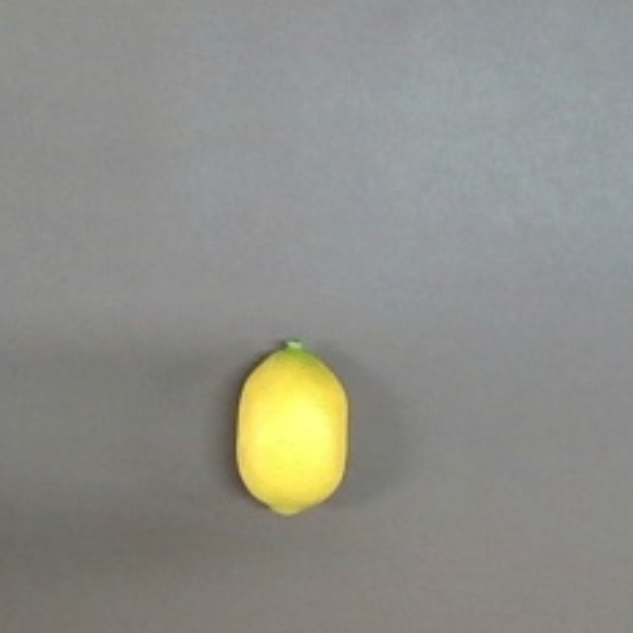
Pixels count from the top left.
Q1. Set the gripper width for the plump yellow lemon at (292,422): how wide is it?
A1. approximately 5.7 centimetres

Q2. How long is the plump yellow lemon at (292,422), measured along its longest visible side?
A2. approximately 9.0 centimetres

